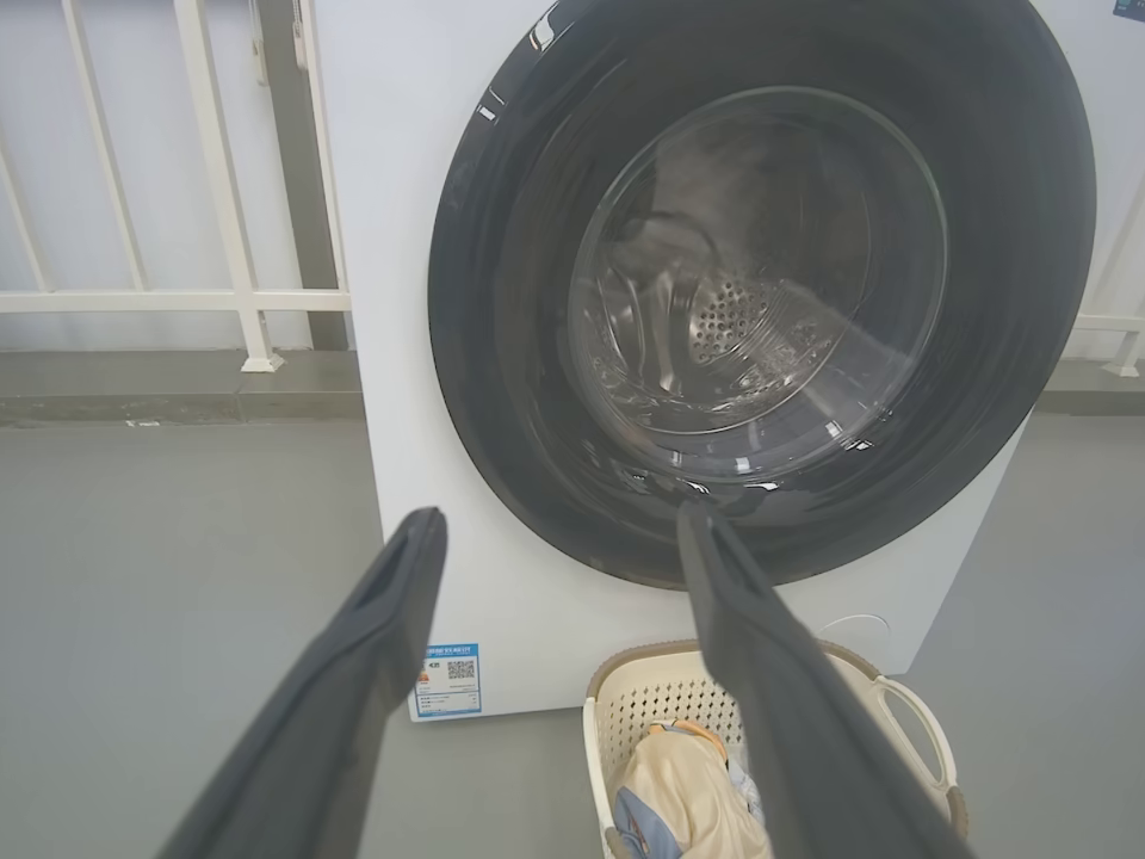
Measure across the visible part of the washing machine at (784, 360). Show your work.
Real size ~ 51.3 cm
Edges: (360, 360), (1054, 360)
Apparent size = 1054 - 360 = 694 px
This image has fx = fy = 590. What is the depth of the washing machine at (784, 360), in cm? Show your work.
Distance from the camera = focal length * real size / apparent size = 590 * 51.3 / 694 = 43.6 cm
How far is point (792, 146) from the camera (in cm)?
40.8
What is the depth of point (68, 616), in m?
0.716
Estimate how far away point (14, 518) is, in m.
0.878
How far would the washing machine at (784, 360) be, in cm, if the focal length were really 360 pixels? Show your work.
Distance from the camera = focal length * real size / apparent size = 360 * 51.3 / 694 = 26.6 cm
